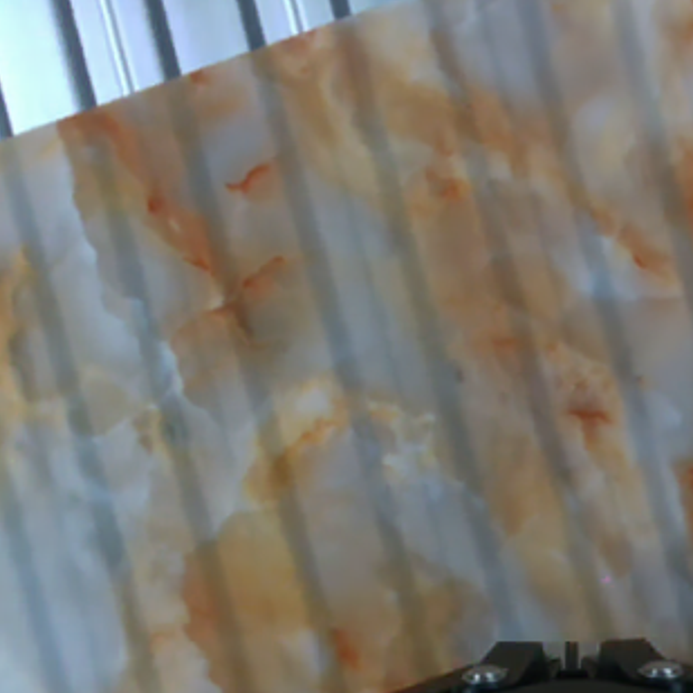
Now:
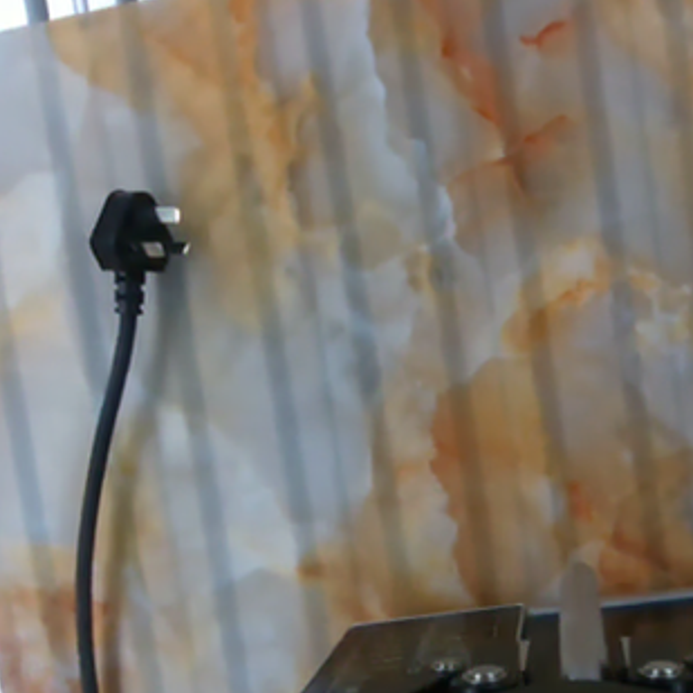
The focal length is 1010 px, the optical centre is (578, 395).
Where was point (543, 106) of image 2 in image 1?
[258, 250]
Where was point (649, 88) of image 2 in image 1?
[364, 220]
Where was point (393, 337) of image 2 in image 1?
[132, 501]
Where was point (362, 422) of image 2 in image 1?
[110, 593]
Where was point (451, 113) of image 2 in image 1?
[167, 268]
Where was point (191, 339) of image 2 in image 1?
out of view
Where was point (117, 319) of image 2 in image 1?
out of view
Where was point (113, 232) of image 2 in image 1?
out of view
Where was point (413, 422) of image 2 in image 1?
[163, 587]
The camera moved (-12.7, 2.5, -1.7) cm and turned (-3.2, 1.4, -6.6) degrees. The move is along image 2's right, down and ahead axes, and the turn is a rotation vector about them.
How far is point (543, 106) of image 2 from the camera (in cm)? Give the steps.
In image 1: (258, 250)
Lens distortion: small
Without the rotation = (258, 250) rotated by (3.2, -1.4, 6.6) degrees = (250, 153)
Parallax in x = 250 - 543 = -293 px
Pixels from centre = 250 - 578 = -328 px
Depth = (focal length * move right - pixels from centre * move ahead) / parallax = (1010 * (-12.7) - (-328) * (-1.7)) / (-293) = (-12827 - 557.6) / (-293) = -13384.6 / (-293) = 45.7 cm
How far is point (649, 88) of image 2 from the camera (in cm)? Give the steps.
In image 1: (364, 220)
Lens distortion: small
Without the rotation = (364, 220) rotated by (3.2, -1.4, 6.6) degrees = (361, 135)
Parallax in x = 361 - 649 = -288 px
Pixels from centre = 361 - 578 = -217 px
Depth = (focal length * move right - pixels from centre * move ahead) / parallax = (1010 * (-12.7) - (-217) * (-1.7)) / (-288) = (-12827 - 368.9) / (-288) = -13195.9 / (-288) = 45.8 cm
